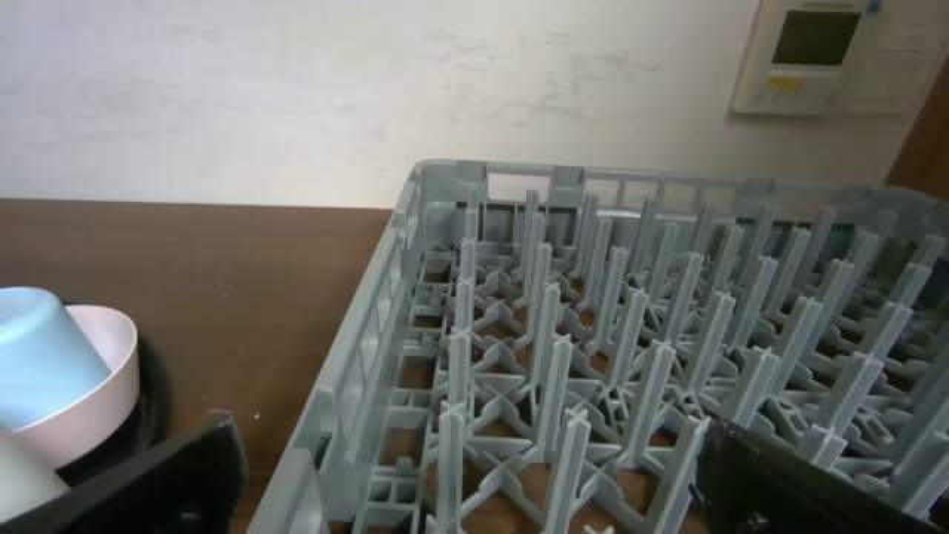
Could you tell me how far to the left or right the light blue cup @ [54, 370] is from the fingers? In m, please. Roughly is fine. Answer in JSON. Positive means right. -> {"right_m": -0.23}
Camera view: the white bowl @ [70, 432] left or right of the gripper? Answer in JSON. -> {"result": "left"}
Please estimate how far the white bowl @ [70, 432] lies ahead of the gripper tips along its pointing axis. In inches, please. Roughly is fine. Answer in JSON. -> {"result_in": 5}
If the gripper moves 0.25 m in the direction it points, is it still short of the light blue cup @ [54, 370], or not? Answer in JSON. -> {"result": false}
